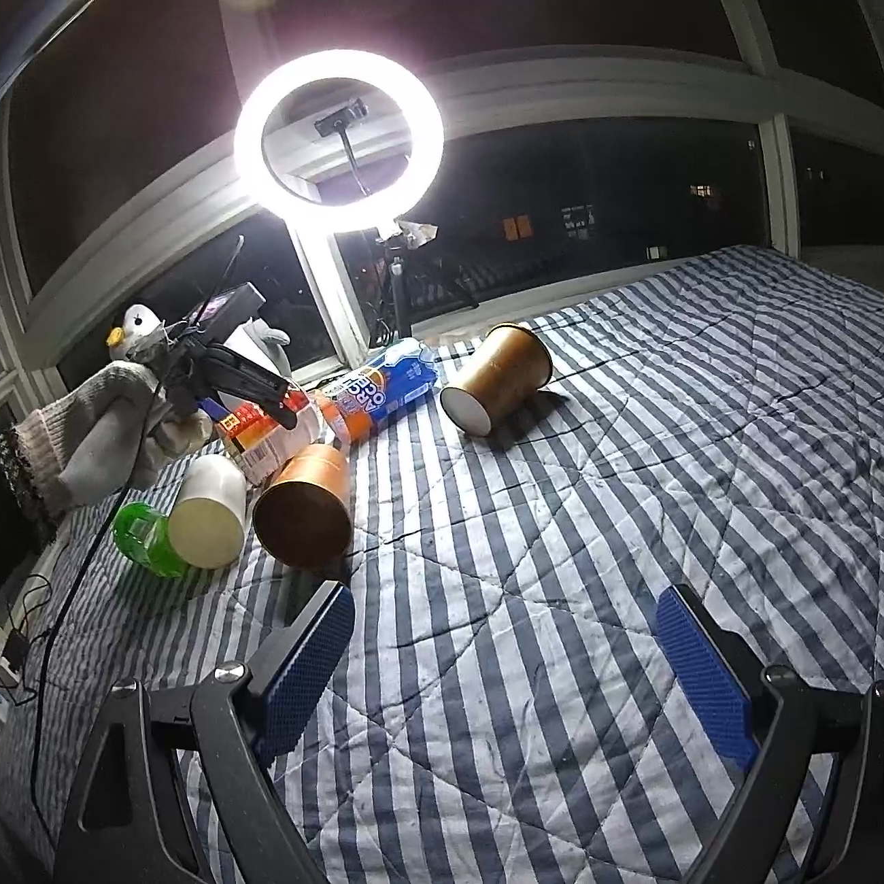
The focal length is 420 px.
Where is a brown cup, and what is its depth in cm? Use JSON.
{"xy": [511, 366], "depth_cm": 34.7}
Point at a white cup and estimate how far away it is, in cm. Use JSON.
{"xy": [209, 508], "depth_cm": 28.7}
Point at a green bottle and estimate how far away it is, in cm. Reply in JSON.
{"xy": [148, 535], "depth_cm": 28.4}
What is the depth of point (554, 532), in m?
0.26
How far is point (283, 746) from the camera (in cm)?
6.5
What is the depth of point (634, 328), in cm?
46.7
